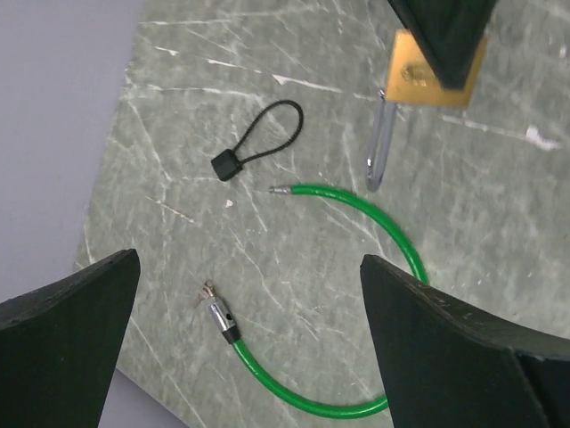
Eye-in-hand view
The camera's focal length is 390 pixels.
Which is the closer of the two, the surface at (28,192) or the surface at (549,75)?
The surface at (549,75).
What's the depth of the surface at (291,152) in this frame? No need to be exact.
493mm.
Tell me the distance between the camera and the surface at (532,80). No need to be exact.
387mm.
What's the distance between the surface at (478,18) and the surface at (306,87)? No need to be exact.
268mm.
